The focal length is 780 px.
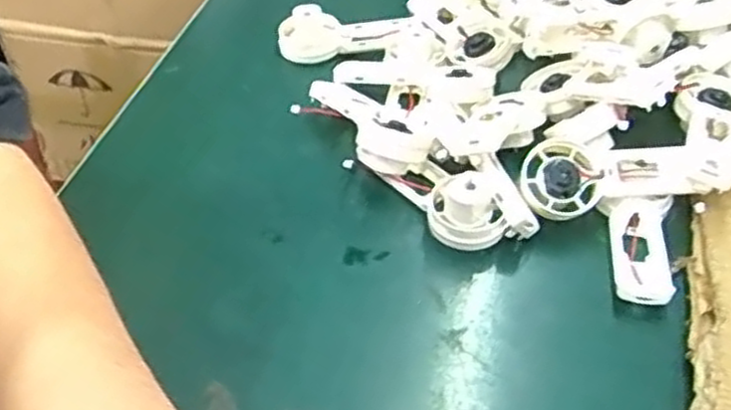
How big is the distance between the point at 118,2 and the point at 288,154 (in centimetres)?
31.2

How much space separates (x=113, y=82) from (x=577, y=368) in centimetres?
53.0

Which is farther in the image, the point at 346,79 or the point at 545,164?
the point at 346,79

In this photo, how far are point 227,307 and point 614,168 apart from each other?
198mm

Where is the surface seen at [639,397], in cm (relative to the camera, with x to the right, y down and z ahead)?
(11.3, 7.9, 31.9)

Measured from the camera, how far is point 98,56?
2.277 ft

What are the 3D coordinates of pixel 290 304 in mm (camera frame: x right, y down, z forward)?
(-34, 45, 355)

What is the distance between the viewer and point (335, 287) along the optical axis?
1.188 feet

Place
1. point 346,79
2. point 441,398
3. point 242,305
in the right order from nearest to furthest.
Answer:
point 441,398
point 242,305
point 346,79

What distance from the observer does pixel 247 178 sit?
41.1 cm

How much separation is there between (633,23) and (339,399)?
0.280 meters

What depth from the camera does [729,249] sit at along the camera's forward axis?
36.0cm

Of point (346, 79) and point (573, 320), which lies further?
point (346, 79)

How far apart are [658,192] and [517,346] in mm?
113

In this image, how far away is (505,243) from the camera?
38.0cm

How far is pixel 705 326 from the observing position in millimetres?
332

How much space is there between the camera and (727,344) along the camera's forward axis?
320mm

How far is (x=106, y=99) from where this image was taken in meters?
0.723

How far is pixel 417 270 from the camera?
374mm

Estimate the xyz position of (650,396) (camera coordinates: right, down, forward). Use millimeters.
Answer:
(118, 79, 319)

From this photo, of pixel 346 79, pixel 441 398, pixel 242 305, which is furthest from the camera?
pixel 346 79

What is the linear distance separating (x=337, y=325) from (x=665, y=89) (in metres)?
0.195

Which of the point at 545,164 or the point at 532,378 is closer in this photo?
the point at 532,378
